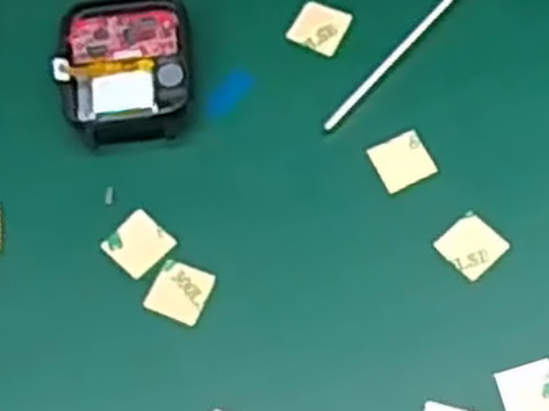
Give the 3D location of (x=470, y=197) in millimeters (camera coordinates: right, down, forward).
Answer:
(55, -2, 287)

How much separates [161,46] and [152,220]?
0.053 metres

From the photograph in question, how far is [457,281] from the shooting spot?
27.7 cm

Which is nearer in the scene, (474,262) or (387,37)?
(474,262)

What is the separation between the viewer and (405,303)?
27.5cm

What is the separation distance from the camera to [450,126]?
0.297 meters

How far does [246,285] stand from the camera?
0.283m

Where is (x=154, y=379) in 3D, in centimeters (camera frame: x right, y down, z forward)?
(-3.2, 4.6, 27.4)

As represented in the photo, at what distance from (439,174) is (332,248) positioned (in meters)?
0.038

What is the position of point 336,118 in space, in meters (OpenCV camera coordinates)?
(0.018, -0.025, 0.299)

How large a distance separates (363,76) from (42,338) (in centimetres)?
11.9

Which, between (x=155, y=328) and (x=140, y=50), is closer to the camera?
(x=155, y=328)

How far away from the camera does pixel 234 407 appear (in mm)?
268

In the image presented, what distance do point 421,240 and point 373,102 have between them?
0.151 feet

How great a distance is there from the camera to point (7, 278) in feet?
0.954

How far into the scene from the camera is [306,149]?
0.297 metres

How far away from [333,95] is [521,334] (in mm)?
90

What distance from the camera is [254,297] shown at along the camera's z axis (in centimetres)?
28.1

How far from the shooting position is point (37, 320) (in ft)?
0.932
